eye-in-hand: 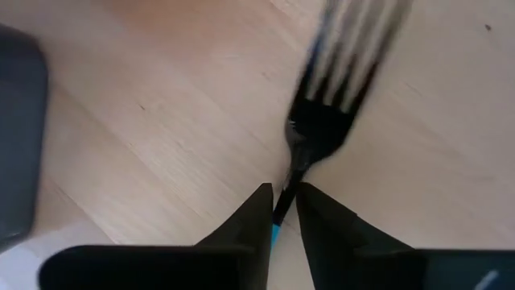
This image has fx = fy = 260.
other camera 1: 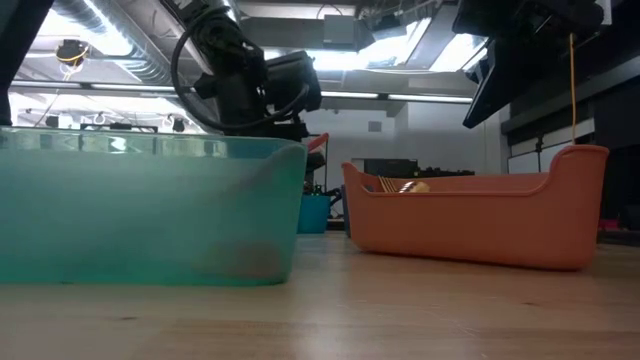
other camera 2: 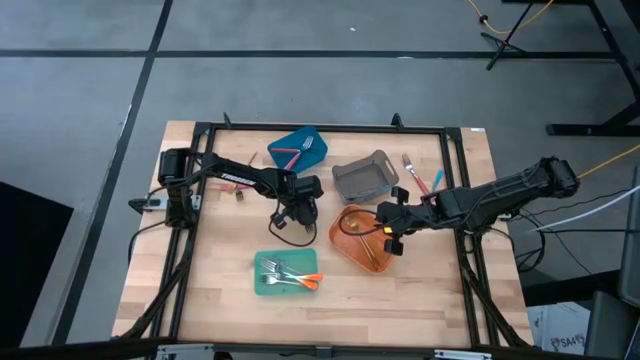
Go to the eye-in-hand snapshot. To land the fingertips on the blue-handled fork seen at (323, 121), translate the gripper 1 cm right, 3 cm up and 0 cm forward.
